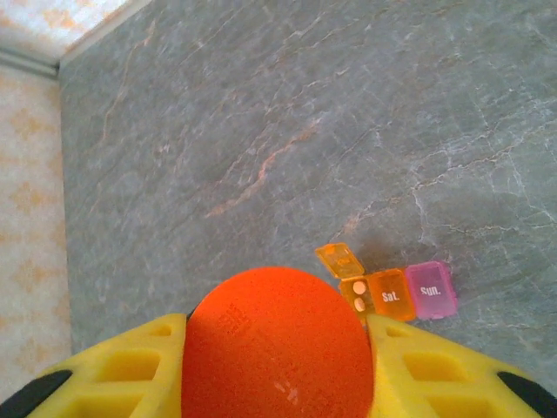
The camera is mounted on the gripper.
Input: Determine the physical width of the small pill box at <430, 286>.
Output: Roughly 0.028 m.
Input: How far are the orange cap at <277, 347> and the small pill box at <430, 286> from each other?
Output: Roughly 0.207 m.
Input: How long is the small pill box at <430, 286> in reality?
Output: Roughly 0.040 m.
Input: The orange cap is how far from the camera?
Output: Roughly 0.076 m.
